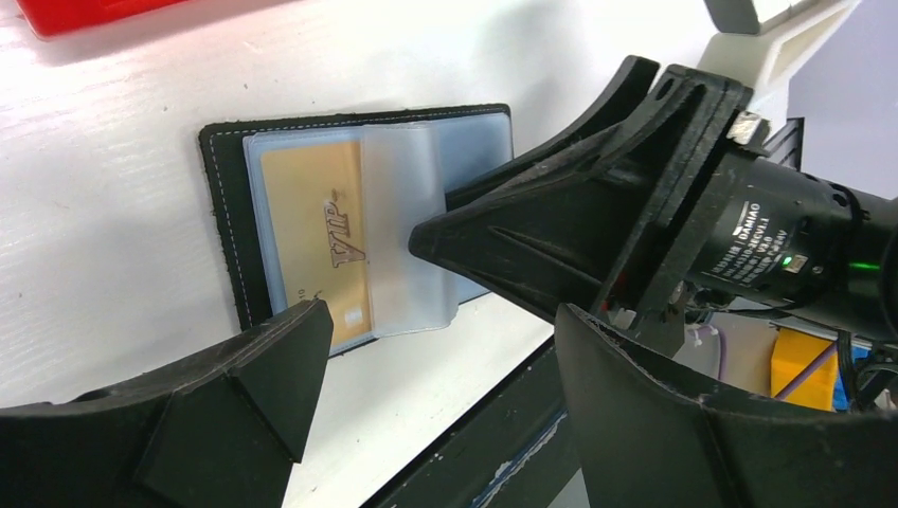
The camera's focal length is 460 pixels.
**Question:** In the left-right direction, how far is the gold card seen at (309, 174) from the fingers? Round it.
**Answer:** 5 cm left

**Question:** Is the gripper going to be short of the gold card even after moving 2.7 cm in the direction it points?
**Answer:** Yes

